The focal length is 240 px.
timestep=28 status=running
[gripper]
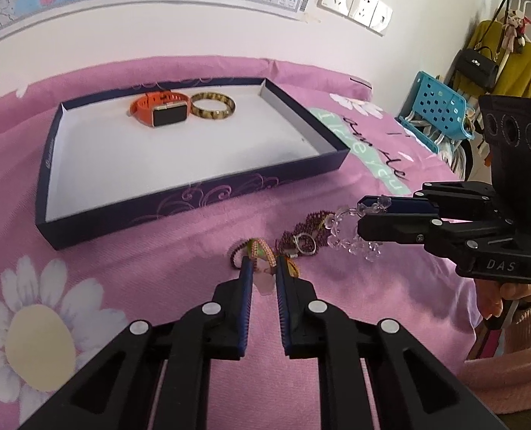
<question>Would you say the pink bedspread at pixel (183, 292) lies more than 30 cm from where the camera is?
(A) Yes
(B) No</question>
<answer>B</answer>
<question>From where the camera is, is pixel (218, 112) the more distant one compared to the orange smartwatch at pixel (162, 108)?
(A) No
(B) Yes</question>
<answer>B</answer>
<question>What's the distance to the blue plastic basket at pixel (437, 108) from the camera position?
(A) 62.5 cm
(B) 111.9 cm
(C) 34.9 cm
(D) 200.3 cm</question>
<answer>A</answer>
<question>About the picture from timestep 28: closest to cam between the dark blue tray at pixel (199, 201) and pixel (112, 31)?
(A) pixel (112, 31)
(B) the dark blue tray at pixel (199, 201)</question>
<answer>B</answer>
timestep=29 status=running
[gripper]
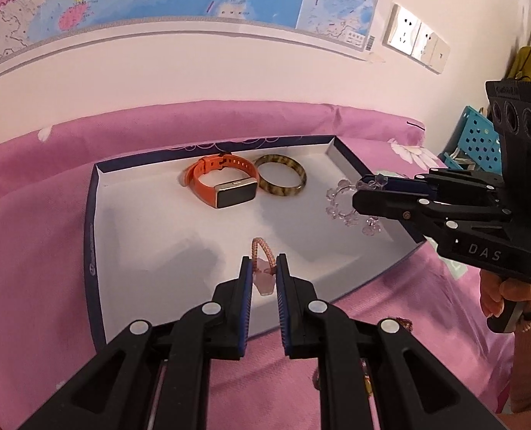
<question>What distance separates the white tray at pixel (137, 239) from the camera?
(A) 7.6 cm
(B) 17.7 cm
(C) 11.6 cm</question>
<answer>B</answer>
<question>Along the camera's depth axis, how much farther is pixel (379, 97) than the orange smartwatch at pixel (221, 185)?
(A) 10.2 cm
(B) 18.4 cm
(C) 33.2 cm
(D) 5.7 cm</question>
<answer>B</answer>
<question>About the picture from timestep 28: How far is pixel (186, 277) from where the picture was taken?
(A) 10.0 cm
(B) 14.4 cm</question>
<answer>B</answer>
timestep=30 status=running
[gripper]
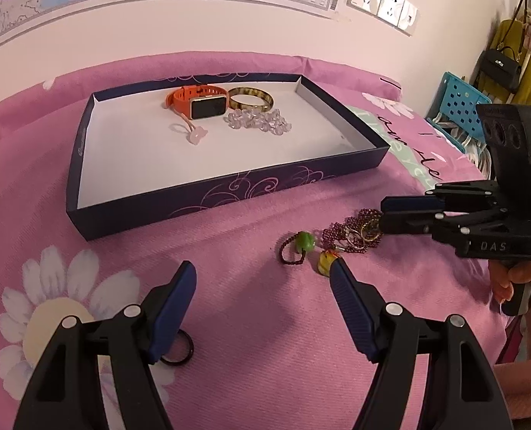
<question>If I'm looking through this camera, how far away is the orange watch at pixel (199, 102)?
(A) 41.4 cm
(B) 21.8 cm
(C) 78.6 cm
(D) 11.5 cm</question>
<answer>B</answer>
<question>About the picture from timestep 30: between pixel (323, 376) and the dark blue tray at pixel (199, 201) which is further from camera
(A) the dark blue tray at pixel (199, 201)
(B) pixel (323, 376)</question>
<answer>A</answer>
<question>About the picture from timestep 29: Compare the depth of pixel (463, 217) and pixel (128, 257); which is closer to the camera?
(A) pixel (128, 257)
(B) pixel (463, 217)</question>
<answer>B</answer>
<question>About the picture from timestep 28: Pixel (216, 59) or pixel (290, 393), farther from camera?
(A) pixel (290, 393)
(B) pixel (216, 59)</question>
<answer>B</answer>
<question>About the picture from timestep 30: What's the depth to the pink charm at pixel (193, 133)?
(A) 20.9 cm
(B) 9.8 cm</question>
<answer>A</answer>
